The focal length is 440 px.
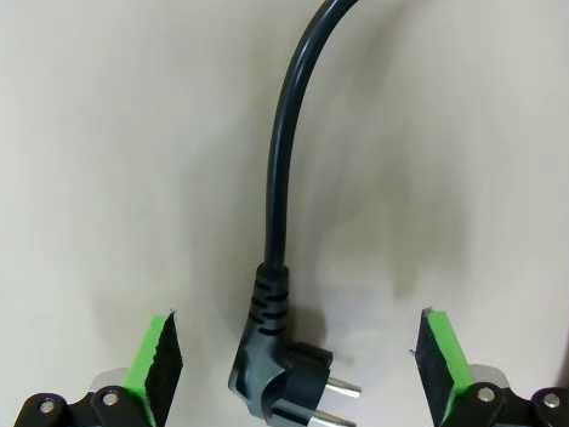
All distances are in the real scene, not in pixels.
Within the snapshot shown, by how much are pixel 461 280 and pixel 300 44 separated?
11.5cm

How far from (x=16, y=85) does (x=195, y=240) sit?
87mm

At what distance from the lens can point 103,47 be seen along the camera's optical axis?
0.130 metres

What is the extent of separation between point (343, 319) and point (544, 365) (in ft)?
0.404

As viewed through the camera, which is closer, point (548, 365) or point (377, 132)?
point (377, 132)

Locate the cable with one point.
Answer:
[278,168]

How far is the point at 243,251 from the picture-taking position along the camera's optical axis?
0.522 ft

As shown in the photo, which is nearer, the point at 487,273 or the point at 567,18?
the point at 567,18

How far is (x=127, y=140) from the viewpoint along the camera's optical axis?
142 millimetres

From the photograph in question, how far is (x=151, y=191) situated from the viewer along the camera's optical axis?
148 millimetres

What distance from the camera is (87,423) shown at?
0.089 metres

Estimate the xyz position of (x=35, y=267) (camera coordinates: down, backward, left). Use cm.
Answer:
(2.2, -15.5, 9.9)

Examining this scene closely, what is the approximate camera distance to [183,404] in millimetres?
184

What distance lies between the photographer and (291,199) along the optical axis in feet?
0.504

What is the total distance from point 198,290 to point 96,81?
85mm

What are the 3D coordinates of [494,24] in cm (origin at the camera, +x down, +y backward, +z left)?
(-6.8, -13.6, -7.6)

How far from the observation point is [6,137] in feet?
0.449

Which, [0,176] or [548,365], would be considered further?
[548,365]
